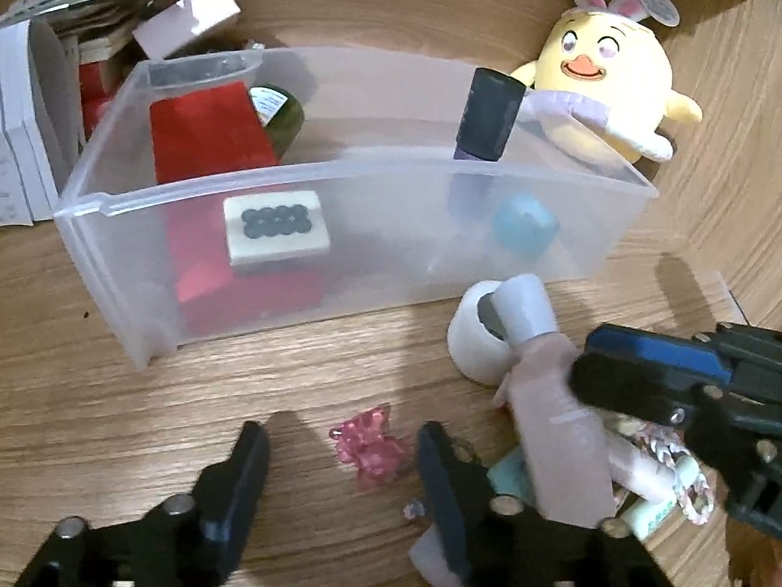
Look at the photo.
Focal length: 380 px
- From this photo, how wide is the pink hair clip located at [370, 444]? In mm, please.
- 22 mm.
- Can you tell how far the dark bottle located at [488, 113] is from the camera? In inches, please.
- 5.9 in.
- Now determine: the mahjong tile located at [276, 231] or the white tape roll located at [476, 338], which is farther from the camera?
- The white tape roll.
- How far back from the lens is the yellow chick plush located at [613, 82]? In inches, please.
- 8.7 in.
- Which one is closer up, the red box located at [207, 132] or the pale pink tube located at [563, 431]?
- The pale pink tube.
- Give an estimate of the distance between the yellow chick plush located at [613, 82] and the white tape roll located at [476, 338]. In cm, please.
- 30.9 cm.
